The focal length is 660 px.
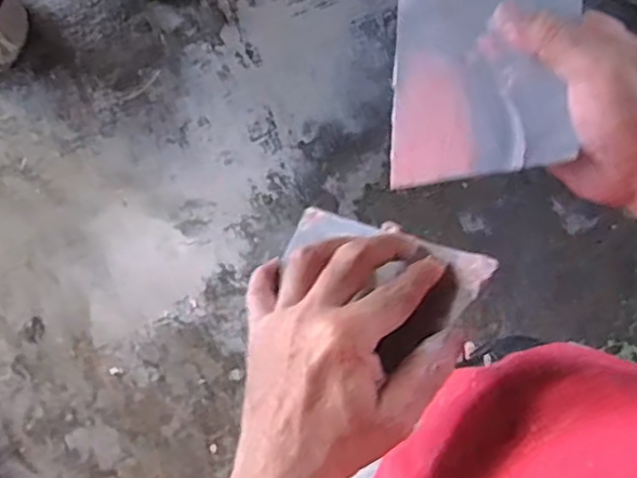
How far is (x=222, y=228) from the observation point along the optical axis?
1551mm

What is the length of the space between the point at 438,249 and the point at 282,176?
1160 millimetres

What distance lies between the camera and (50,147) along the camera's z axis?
1658 mm

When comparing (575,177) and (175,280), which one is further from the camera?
(175,280)

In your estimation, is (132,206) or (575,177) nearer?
(575,177)

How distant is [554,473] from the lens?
33.3cm

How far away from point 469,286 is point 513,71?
0.430 ft

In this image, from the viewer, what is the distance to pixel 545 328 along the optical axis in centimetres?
152.5

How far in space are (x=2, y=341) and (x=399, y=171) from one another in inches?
57.69

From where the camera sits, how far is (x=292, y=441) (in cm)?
34.0

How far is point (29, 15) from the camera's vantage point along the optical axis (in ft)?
5.688

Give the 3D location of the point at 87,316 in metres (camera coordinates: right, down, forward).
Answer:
(-0.513, 0.169, 1.546)

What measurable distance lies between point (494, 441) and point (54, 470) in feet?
4.473

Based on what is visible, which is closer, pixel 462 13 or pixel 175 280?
pixel 462 13

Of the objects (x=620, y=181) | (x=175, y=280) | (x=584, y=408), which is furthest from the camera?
(x=175, y=280)

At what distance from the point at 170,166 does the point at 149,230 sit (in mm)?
161

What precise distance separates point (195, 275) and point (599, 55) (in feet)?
4.295

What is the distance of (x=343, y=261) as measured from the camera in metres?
0.383

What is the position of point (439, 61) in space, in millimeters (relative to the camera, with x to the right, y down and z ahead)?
(68, -99, 353)

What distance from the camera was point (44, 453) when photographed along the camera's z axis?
152.0cm

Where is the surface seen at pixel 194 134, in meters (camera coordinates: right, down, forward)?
(-0.296, -0.255, 1.605)

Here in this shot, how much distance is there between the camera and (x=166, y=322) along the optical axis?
1531mm

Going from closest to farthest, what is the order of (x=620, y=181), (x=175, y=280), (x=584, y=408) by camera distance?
1. (x=620, y=181)
2. (x=584, y=408)
3. (x=175, y=280)
